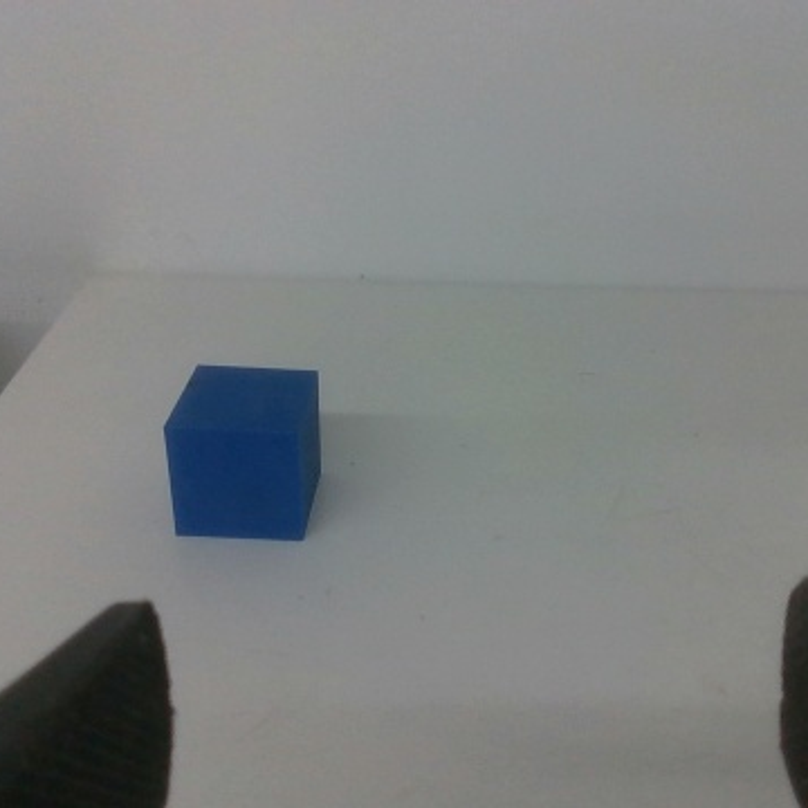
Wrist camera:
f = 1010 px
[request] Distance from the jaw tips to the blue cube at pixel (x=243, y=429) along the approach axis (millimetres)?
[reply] Still 255 mm.
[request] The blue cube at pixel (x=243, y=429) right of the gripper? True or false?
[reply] False.
